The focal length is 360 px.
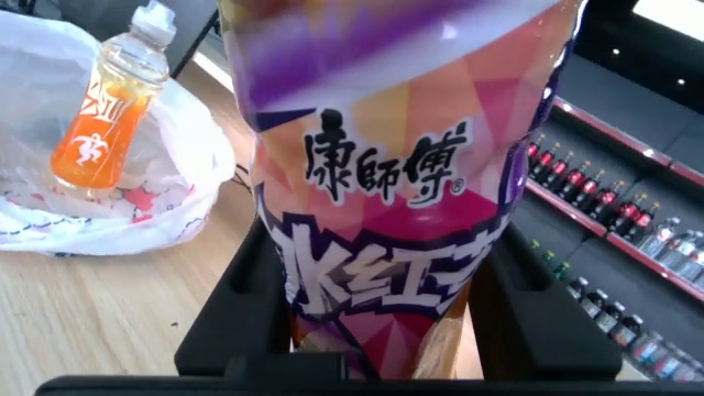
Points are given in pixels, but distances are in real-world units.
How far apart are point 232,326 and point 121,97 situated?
42.3 centimetres

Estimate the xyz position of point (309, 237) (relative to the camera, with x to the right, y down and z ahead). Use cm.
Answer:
(-0.8, 0.8, 7.0)

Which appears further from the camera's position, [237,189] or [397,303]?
[237,189]

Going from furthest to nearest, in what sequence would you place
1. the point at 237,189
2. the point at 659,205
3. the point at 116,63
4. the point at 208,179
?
the point at 659,205, the point at 237,189, the point at 208,179, the point at 116,63

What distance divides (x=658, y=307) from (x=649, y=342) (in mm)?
211

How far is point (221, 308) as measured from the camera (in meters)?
0.074

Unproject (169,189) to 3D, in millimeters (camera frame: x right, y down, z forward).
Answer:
(-256, -10, 506)

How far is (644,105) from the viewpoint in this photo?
205.5 centimetres

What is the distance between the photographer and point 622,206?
5.670ft

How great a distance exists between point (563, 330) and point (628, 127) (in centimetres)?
255.2

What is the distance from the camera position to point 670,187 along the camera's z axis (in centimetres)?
170.0

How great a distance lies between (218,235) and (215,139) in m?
0.142

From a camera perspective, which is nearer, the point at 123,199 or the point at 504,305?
the point at 504,305

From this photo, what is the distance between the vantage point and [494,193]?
0.068m

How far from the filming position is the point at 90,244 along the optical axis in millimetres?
338

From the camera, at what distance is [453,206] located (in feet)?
0.217

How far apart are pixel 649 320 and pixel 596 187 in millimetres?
639

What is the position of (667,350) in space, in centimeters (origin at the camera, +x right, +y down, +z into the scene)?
(127.0, 62.2, 145.9)

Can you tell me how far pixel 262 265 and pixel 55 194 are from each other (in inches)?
17.86

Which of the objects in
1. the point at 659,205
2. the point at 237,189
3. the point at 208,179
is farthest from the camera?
the point at 659,205

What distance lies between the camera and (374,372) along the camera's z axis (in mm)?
89

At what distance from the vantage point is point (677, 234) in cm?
156.2

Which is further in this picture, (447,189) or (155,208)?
(155,208)
